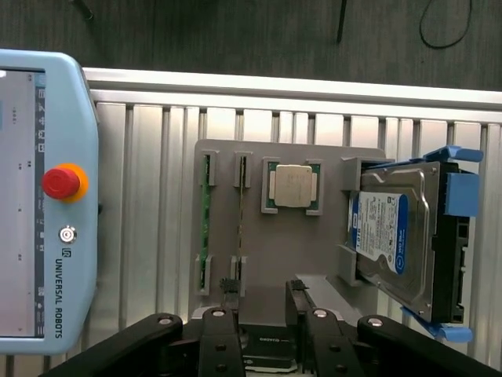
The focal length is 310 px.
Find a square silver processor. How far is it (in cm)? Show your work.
Pixel: (290, 180)
Endpoints: (270, 186), (312, 186)
Span in the image = 312 - 270 = 42 px
Actual span ≈ 4.4 cm
Distance = focal length × actual span / span in the image = 310 × 4.4 / 42 = 32.5 cm
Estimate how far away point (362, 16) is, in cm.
120.4
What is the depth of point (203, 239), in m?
0.315
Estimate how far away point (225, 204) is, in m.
0.331
